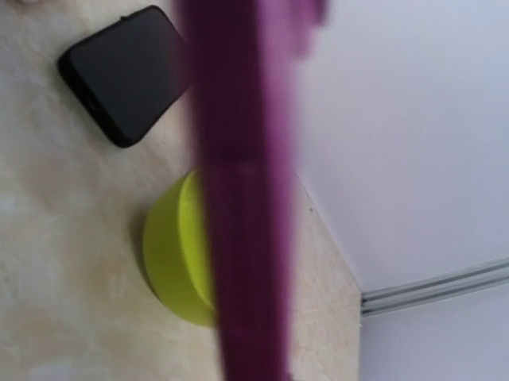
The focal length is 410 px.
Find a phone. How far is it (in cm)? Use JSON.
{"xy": [122, 73], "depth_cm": 26.9}
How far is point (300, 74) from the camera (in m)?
0.522
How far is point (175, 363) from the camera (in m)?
0.243
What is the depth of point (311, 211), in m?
0.557
